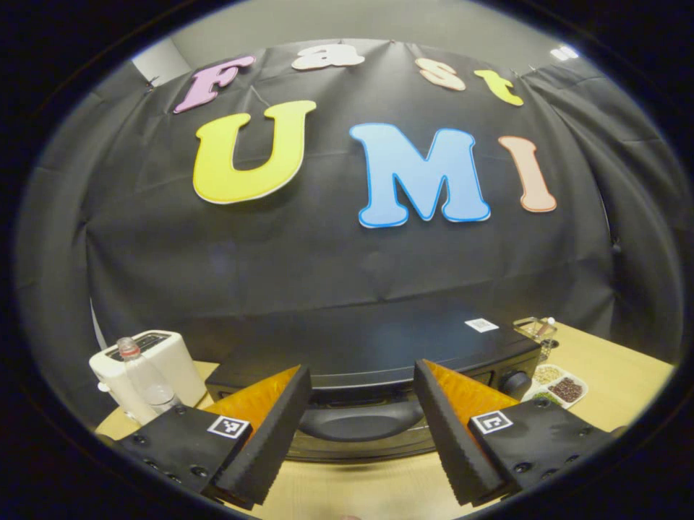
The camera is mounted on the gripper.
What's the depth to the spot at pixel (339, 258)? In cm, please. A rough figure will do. 52 centimeters, roughly.
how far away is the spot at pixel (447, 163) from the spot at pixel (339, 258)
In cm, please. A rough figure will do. Best guess: 41 centimeters.
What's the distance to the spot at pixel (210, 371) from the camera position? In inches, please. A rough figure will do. 18 inches from the camera.
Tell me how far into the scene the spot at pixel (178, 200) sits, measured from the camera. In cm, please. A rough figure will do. About 47 centimeters from the camera.
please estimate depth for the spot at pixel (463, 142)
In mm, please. The camera is 534 millimeters from the spot at pixel (463, 142).
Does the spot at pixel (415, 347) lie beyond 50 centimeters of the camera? no
